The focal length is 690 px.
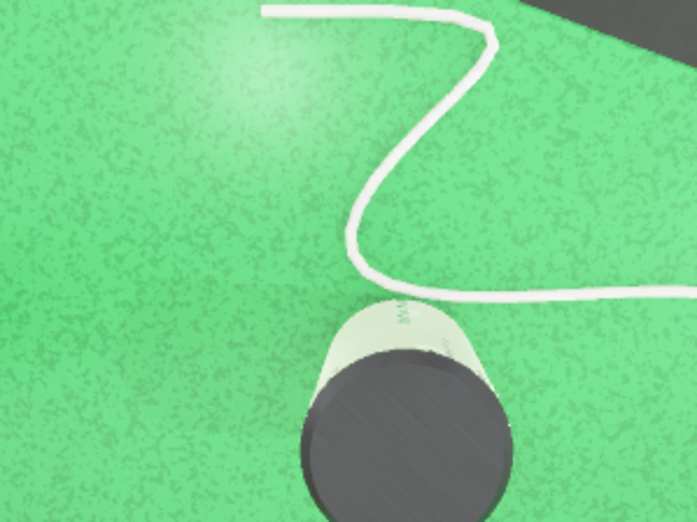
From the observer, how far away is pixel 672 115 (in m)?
0.32

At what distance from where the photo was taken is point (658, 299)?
33.1 cm

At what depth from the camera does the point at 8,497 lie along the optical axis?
0.36 meters

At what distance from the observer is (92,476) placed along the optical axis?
0.36 metres

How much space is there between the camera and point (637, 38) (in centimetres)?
92.3

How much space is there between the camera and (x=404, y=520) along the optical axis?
23.5 cm

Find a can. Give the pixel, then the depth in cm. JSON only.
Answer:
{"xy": [404, 429], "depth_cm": 23.2}

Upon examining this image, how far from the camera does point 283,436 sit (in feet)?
1.15

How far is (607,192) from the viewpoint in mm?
327
